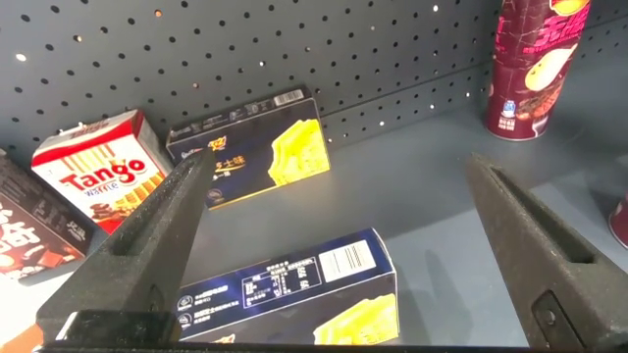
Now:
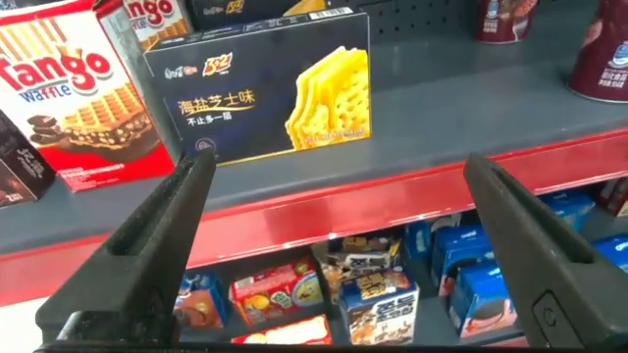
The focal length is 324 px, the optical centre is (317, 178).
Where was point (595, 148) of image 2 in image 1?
out of view
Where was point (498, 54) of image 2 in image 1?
[519, 159]
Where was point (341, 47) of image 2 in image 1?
[363, 300]
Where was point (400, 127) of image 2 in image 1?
[428, 314]
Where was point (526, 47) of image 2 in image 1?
[548, 144]
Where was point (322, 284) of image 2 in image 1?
out of view
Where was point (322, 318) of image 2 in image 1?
out of view
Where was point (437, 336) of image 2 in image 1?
out of view
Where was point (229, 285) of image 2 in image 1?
out of view
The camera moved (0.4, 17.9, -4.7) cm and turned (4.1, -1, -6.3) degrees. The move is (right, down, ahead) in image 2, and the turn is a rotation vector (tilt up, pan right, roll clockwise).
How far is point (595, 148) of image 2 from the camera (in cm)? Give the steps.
In image 1: out of view, so can't triangulate
Estimated depth ≈ 25.1 cm
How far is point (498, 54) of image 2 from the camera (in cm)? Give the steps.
In image 1: (519, 159)
Lens distortion: small
With the camera's turn undone = (519, 159) rotated by (-4.1, 1, 6.3) degrees = (527, 205)
Disparity in y = 205 − 54 = 151 px
Pixels from centre = 205 − 178 = 27 px
Depth = (focal length × move down − pixels from centre × move ahead) ÷ disparity = (324 × 17.9 − 27 × (-4.7)) ÷ 151 = (5799.6 − (-126.9)) ÷ 151 = 5926.5 ÷ 151 = 39.2 cm
